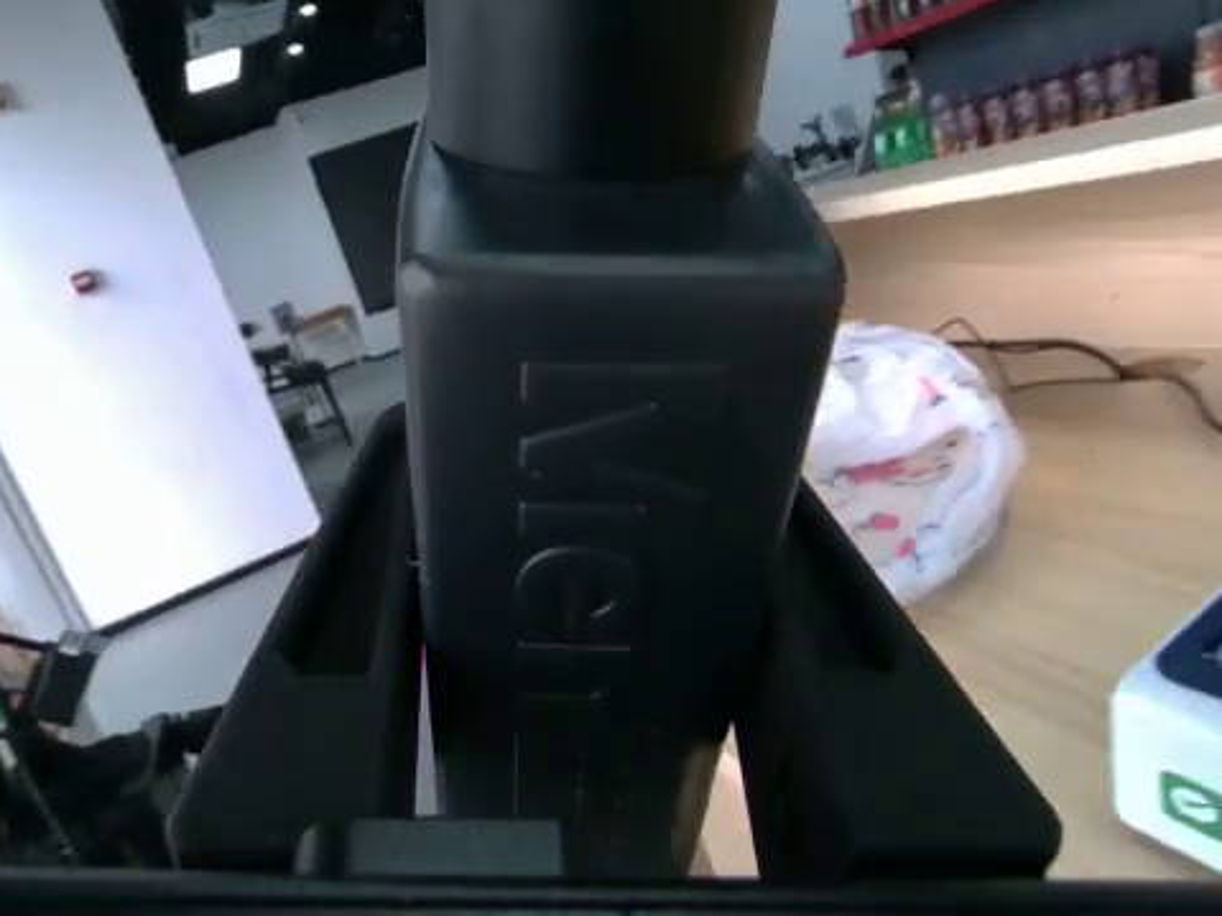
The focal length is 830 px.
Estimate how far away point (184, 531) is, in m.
3.444
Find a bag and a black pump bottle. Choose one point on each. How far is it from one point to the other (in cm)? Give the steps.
Bag: pixel (912, 465), depth ≈ 58.1 cm
Black pump bottle: pixel (618, 274), depth ≈ 6.2 cm
Difference across the image ≈ 27.9 cm
Depth difference = 58.1 − 6.2 = 51.9 cm
Total distance = √(difference across the image² + depth difference²) = √(27.9² + 51.9²) = 58.9 cm
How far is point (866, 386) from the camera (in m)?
0.592
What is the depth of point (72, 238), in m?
3.158
